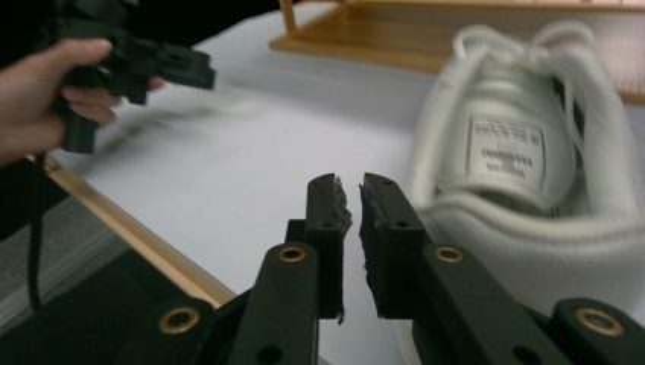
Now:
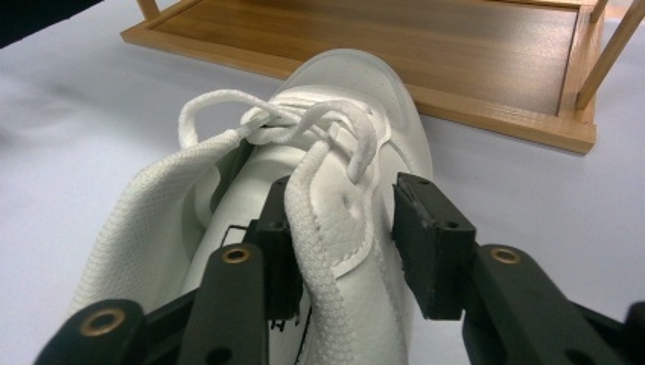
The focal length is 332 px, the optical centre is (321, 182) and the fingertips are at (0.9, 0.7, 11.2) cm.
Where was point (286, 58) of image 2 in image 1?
[420, 55]
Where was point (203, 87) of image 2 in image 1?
[350, 77]
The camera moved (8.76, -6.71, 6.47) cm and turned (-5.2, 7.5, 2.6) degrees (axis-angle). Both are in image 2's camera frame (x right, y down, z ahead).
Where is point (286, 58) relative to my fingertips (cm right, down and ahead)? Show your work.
Same point in image 1: (420, 55)
Lens distortion: small
Without the rotation = (420, 55) rotated by (5.2, -7.5, -2.6) degrees = (371, 20)
Shift in x = 371 - 286 = 85 px
Pixels from centre = 371 - 321 = 50 px
Depth = (focal length * move right - pixels from centre * move ahead) / shift = (332 * 8.76 - 50 * 6.47) / 85 = (2908.32 - 323.5) / 85 = 2584.82 / 85 = 30.4 cm
Right of the camera = (x - centre x) * depth / focal length = (286 - 321) * 30.4 / 332 = -3.2 cm
Down from the camera = (y - centre y) * depth / focal length = (58 - 182) * 30.4 / 332 = -11.4 cm
Offset = (right, down, depth) - fingertips = (-3.2, -11.4, 30.4) - (0.9, 0.7, 11.2) = (-4.1, -12.1, 19.2) cm
Would closing now pinch that exact spot? no
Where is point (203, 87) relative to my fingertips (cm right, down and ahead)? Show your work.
Same point in image 1: (350, 77)
Lens distortion: small
Without the rotation = (350, 77) rotated by (5.2, -7.5, -2.6) degrees = (301, 43)
Shift in x = 301 - 203 = 98 px
Pixels from centre = 301 - 321 = -20 px
Depth = (focal length * move right - pixels from centre * move ahead) / shift = (332 * 8.76 - (-20) * 6.47) / 98 = (2908.32 - (-129.4)) / 98 = 3037.72 / 98 = 31.0 cm
Right of the camera ≈ -11.2 cm
Down from the camera ≈ -8.9 cm
Offset = (right, down, depth) - fingertips = (-11.2, -8.9, 31.0) - (0.9, 0.7, 11.2) = (-12.1, -9.6, 19.8) cm
Would closing now pinch that exact spot? no
